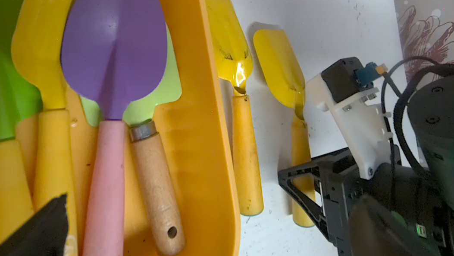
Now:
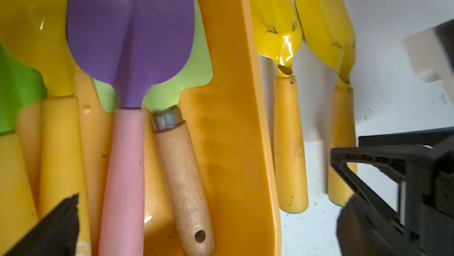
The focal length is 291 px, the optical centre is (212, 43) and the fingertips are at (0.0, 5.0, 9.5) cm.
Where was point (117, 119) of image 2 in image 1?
[101, 130]
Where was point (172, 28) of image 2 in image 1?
[148, 53]
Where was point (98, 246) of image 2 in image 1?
[84, 242]
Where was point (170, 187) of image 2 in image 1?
[146, 189]
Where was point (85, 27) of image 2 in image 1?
[76, 52]
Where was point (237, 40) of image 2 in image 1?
[202, 65]
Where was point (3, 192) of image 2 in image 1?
[4, 189]
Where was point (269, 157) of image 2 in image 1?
[230, 164]
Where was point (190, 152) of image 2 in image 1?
[163, 158]
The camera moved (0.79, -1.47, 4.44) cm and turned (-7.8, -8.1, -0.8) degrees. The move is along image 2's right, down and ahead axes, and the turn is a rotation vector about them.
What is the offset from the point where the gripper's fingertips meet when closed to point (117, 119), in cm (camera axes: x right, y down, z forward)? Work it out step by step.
Same point in image 1: (101, 130)
Lens distortion: small
Without the rotation = (101, 130) rotated by (7.8, 8.1, 0.8) degrees = (148, 84)
Parallax in y = 84 - 119 = -35 px
Pixels from centre = 84 - 43 = 41 px
Depth = (focal length * move down - pixels from centre * move ahead) / parallax = (291 * (-1.47) - 41 * 4.44) / (-35) = (-427.77 - 182.04) / (-35) = -609.81 / (-35) = 17.4 cm
Right of the camera ~ -5.7 cm
Down from the camera ~ 4.3 cm
Offset = (right, down, depth) - fingertips = (-5.7, 4.3, 17.4) - (0.0, 5.0, 9.5) = (-5.7, -0.7, 7.9) cm
Between the fingers? no
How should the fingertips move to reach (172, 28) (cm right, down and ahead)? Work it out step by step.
Same point in image 1: (148, 53)
Lens distortion: small
Without the rotation = (148, 53) rotated by (7.8, 8.1, 0.8) degrees = (190, 13)
Parallax in x = 190 - 172 = 18 px
Pixels from centre = 190 - 212 = -22 px
Depth = (focal length * move right - pixels from centre * move ahead) / parallax = (291 * 0.79 - (-22) * 4.44) / 18 = (229.89 - (-97.68)) / 18 = 327.57 / 18 = 18.2 cm
Right of the camera = (x - centre x) * depth / focal length = (172 - 212) * 18.2 / 291 = -2.5 cm
Down from the camera = (y - centre y) * depth / focal length = (28 - 43) * 18.2 / 291 = -0.9 cm
Offset = (right, down, depth) - fingertips = (-2.5, -0.9, 18.2) - (0.0, 5.0, 9.5) = (-2.5, -5.9, 8.7) cm
Between the fingers? no
